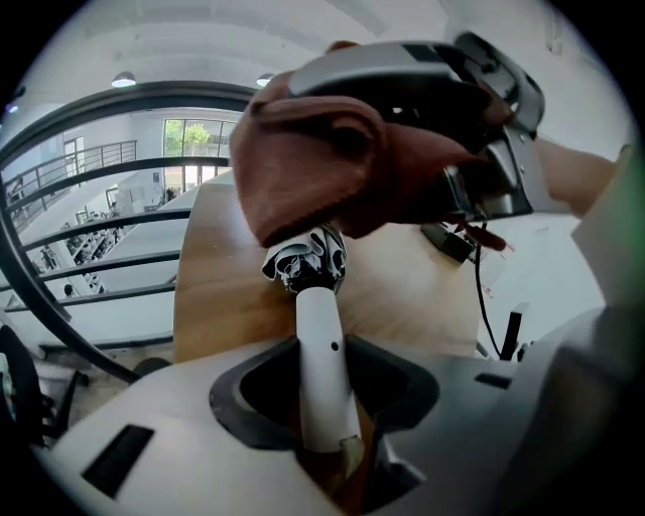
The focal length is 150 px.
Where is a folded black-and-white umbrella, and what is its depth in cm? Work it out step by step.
Pixel: (306, 267)
Edge pixels: (264, 261), (345, 259)
Span in the image = √((345 − 264)² + (261 − 259)²) = 81 px
Actual span ≈ 6.1 cm
Depth = focal length × actual span / span in the image = 150 × 6.1 / 81 = 11.3 cm
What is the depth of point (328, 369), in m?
0.065
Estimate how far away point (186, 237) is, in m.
0.158
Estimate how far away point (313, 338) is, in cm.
7.6
